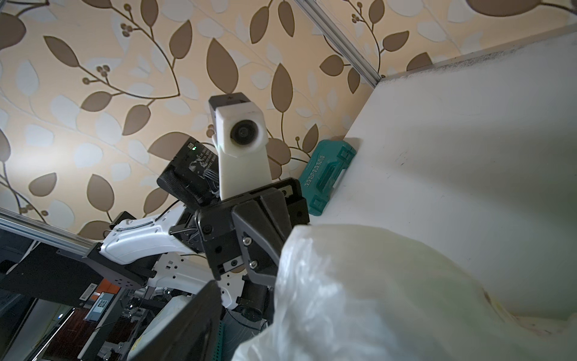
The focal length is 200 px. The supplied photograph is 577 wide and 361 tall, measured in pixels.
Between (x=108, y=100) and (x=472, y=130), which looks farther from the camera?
(x=108, y=100)

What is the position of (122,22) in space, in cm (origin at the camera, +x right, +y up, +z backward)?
(-49.0, 41.3, -57.8)

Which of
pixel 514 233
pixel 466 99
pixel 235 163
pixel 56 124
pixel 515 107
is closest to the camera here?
pixel 235 163

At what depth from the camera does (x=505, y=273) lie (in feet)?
0.830

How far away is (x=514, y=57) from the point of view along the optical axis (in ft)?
1.254

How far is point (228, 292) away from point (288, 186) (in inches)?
15.77

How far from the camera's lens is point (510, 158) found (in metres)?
0.308

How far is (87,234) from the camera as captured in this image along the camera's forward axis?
0.671 metres

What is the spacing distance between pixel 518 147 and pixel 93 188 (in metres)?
1.044

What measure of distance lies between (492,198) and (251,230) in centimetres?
36.4

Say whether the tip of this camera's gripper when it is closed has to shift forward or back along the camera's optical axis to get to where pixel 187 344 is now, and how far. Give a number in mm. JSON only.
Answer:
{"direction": "back", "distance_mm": 25}

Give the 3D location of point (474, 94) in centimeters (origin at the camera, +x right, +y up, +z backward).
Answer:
(36.9, 15.7, -41.2)

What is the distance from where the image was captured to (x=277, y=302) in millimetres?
85

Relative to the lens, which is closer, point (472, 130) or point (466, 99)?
point (472, 130)

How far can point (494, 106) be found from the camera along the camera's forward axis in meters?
0.366

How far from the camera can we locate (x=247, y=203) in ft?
0.539

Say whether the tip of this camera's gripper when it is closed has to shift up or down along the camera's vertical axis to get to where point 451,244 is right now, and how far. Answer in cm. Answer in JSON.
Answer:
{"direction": "down", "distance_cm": 4.8}

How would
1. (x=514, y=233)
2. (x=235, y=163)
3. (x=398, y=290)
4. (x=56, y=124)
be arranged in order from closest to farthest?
(x=398, y=290), (x=235, y=163), (x=514, y=233), (x=56, y=124)

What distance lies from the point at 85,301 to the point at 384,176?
1.076 m

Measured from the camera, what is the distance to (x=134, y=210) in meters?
0.696

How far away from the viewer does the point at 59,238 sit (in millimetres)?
631

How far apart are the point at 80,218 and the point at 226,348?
639 mm

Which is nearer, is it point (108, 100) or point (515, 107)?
point (515, 107)

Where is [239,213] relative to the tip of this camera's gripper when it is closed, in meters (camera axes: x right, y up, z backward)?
(-0.042, 0.025, -0.061)

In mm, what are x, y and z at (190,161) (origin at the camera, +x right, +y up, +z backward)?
(-117, 16, -232)

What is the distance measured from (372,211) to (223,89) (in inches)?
23.26

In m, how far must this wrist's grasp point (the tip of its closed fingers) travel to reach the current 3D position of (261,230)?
0.055
